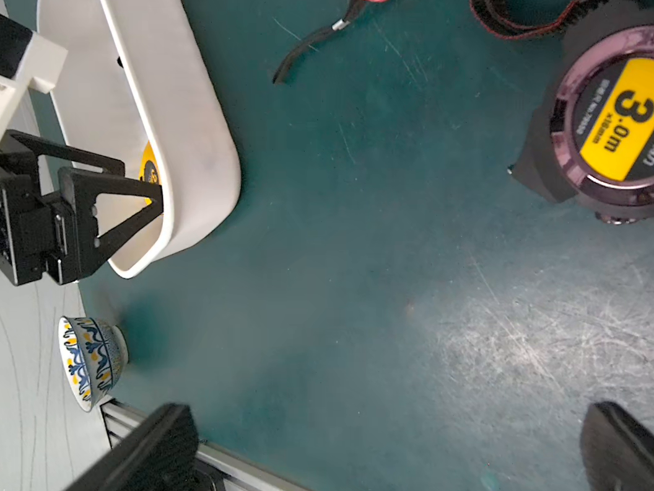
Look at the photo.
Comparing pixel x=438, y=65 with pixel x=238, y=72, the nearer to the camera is pixel x=438, y=65.
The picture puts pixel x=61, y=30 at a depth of 40.6cm.
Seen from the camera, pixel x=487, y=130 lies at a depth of 18.4cm.
